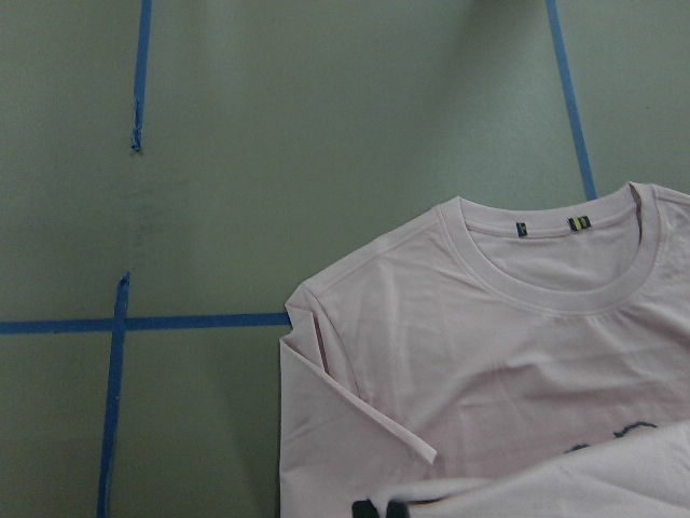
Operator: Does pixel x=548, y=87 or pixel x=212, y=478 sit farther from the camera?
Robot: pixel x=548, y=87
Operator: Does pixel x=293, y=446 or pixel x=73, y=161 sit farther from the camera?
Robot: pixel x=73, y=161
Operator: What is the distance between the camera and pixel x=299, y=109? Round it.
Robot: 0.45 m
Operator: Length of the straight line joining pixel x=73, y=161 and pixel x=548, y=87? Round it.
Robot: 0.43 m
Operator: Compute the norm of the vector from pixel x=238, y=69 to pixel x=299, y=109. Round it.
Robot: 0.07 m
